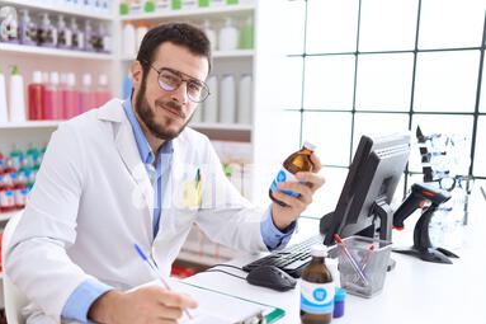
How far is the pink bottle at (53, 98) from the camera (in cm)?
307.8
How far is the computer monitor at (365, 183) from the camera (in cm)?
149.5
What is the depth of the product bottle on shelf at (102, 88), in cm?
332.8
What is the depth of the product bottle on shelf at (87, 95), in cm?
325.4
